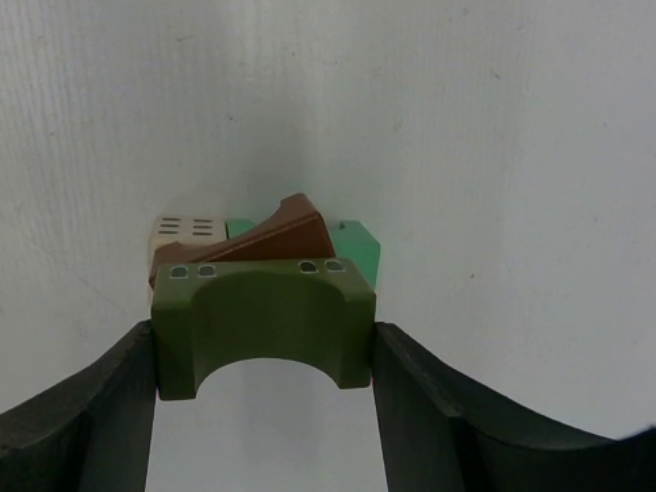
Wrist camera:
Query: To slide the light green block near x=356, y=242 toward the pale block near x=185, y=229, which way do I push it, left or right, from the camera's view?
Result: left
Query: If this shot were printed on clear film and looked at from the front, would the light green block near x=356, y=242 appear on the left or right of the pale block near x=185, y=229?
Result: right
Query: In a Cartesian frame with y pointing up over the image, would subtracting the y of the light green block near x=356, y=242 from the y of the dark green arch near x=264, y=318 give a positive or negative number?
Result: negative
